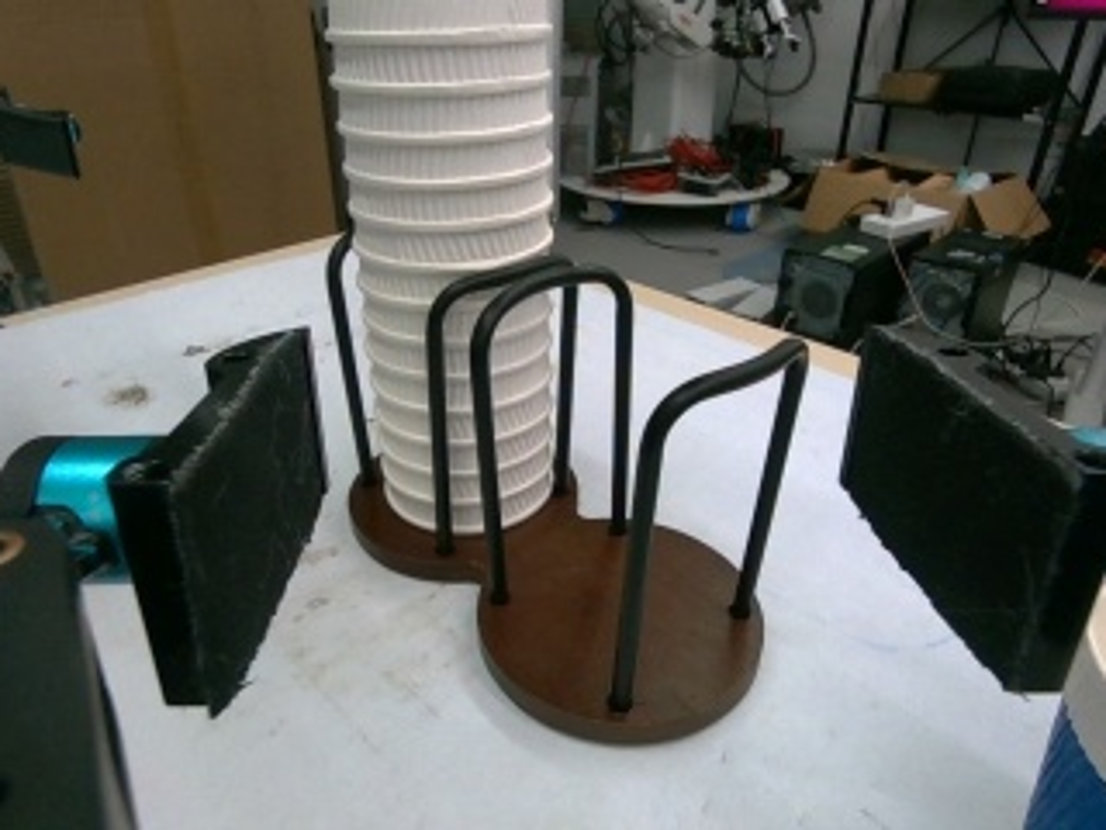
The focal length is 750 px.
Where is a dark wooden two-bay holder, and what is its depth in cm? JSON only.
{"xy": [599, 686], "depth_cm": 25.3}
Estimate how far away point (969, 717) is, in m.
0.253
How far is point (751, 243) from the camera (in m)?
2.774
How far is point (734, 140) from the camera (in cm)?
325.2
